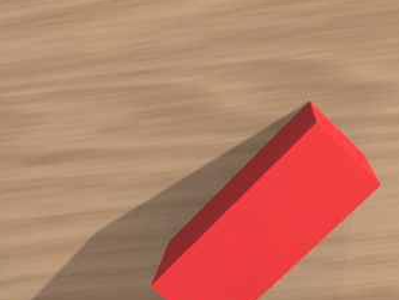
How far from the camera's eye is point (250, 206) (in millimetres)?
216

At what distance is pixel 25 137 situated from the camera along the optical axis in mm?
264

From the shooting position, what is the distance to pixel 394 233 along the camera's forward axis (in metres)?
0.257

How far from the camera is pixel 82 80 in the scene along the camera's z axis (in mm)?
257

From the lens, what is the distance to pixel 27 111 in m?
0.262

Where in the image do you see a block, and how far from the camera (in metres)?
(263,222), 0.217 metres

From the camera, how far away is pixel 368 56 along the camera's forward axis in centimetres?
24.4

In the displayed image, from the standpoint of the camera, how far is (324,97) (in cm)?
24.9
